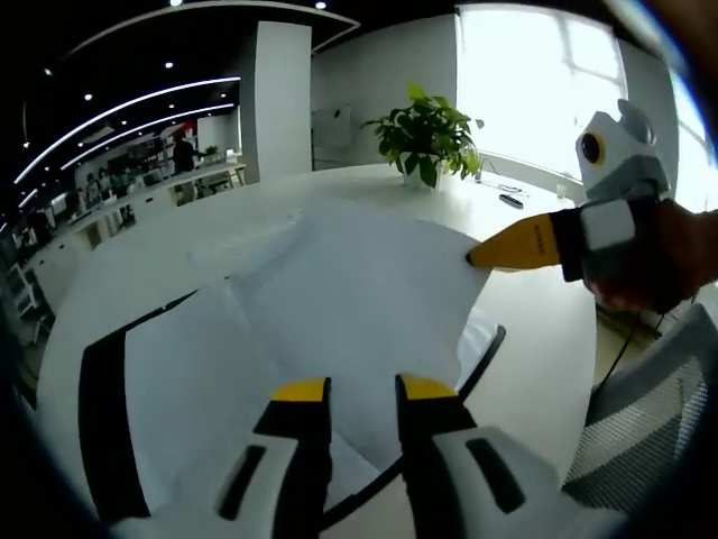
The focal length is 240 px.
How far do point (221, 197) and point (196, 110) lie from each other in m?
6.366

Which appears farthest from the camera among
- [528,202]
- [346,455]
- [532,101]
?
[532,101]

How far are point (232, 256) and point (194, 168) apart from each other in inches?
173.43

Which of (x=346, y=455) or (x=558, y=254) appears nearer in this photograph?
(x=558, y=254)

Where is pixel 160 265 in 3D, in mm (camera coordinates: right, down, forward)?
(-394, -8, 340)

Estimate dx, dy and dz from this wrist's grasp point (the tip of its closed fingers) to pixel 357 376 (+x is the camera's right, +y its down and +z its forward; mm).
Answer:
(-7, 26, 59)

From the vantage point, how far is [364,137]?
2720 millimetres

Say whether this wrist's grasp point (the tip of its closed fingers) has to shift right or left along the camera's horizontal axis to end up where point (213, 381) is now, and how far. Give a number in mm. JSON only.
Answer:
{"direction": "left", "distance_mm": 136}

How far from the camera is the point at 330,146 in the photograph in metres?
3.163

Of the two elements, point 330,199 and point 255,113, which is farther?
point 255,113

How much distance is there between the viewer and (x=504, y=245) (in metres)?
0.103

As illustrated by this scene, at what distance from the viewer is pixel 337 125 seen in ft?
9.325

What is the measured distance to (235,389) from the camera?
0.160 meters

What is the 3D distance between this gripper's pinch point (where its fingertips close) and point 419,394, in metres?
0.034

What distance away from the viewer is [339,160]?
316.4 cm

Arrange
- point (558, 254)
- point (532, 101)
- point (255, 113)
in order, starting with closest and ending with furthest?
point (558, 254) → point (532, 101) → point (255, 113)

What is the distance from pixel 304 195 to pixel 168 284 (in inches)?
19.17

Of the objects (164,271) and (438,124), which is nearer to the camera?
(164,271)

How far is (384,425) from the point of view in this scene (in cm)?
14.0

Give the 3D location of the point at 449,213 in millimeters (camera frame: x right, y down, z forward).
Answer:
(220, -140, 557)

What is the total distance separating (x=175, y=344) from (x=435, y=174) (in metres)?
0.732

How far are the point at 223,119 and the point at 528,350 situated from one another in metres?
7.316

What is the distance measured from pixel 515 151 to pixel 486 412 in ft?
7.531

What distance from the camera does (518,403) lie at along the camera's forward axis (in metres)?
0.150

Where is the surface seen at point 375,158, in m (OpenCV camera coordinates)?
(0.167, -1.389, 2.744)

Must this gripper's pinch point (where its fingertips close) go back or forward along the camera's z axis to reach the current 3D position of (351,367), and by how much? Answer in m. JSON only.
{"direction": "forward", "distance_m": 0.065}

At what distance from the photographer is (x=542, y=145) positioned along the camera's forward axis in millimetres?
1402
